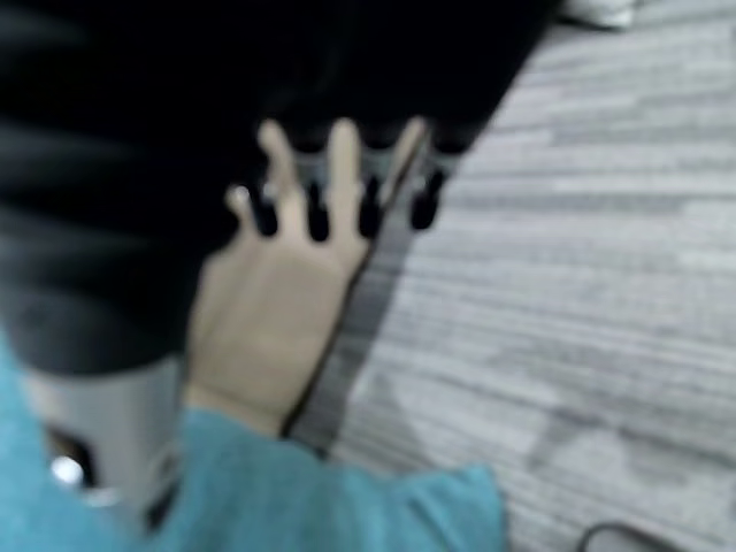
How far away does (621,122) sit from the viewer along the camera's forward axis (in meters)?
0.481

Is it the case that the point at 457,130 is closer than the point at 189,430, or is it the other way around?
the point at 457,130

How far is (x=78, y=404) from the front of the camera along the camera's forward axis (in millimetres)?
70

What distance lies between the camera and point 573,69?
579 mm

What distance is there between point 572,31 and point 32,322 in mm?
854

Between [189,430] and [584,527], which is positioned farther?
[584,527]

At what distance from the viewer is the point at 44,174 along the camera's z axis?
0.047 metres

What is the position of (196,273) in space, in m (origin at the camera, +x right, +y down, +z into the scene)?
(-0.028, -0.004, 0.067)

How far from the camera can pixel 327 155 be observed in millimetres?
127

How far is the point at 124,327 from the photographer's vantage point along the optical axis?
65 mm

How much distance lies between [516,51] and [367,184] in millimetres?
76

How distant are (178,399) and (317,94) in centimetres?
7.3

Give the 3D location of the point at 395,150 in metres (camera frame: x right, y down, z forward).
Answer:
(0.015, -0.050, 0.126)

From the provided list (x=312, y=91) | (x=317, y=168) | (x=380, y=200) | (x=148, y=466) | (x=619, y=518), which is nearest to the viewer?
(x=312, y=91)

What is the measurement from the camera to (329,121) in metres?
0.089

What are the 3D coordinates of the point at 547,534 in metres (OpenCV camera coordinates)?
(0.161, 0.196, 0.296)

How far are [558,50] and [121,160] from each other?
79.6 cm

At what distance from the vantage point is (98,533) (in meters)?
0.136

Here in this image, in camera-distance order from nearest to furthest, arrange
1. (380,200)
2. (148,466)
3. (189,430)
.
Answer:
(148,466) → (380,200) → (189,430)

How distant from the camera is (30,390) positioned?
7.0 centimetres

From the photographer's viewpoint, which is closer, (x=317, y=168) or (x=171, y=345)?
(x=171, y=345)

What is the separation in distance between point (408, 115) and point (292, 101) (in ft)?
0.104

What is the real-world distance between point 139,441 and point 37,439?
109 mm
